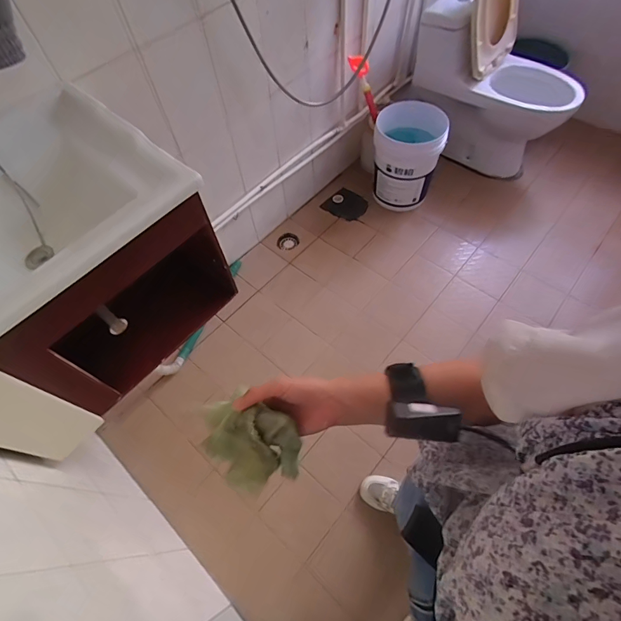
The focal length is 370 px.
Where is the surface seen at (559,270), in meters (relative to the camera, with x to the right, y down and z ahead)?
(1.100, -0.178, 1.644)

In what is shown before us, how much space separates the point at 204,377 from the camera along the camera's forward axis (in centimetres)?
143.8

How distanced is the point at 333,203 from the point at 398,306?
64.3cm

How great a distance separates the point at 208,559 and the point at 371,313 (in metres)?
1.06

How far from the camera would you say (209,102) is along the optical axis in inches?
46.47

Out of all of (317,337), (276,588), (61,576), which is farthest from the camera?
(317,337)

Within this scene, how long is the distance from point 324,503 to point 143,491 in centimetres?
58.9

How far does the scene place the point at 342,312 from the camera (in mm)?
1606

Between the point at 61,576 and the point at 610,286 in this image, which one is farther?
the point at 610,286

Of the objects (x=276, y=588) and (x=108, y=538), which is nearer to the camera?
(x=108, y=538)

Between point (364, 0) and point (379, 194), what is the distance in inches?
29.12

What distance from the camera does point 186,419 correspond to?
4.414 ft

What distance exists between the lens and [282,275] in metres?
1.68

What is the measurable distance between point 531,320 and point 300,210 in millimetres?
1143

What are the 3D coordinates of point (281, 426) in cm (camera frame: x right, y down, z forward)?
(-2.9, 11.7, 37.5)

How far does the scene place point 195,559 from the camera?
43.33 inches

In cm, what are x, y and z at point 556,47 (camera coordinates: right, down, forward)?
(122.1, -130.6, 184.3)

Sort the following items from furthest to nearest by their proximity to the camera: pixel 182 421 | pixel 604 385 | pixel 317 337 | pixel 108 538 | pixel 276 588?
pixel 317 337 > pixel 182 421 > pixel 276 588 > pixel 108 538 > pixel 604 385

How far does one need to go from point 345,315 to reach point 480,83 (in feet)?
3.99

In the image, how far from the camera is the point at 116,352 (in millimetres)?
1145

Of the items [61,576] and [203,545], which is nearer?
[61,576]

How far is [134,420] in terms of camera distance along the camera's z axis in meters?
1.34

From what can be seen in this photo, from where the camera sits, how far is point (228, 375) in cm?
145.2
